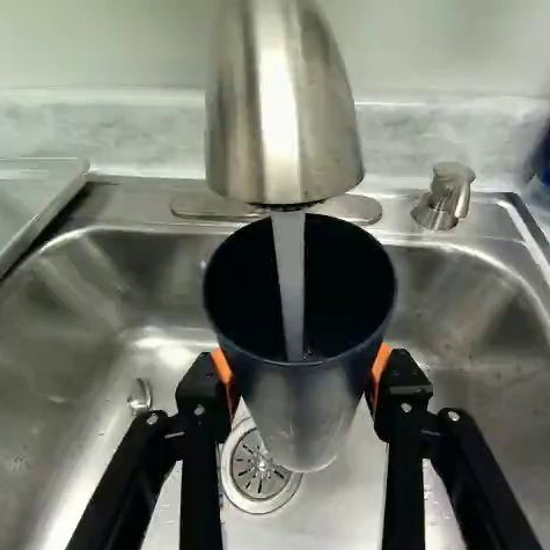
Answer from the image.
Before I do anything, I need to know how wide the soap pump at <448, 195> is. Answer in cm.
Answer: 4.6 centimetres
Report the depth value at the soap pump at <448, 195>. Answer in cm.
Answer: 29.2 centimetres
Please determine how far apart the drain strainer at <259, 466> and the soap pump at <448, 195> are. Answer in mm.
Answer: 406 millimetres
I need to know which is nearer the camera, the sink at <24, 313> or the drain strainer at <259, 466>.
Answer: The sink
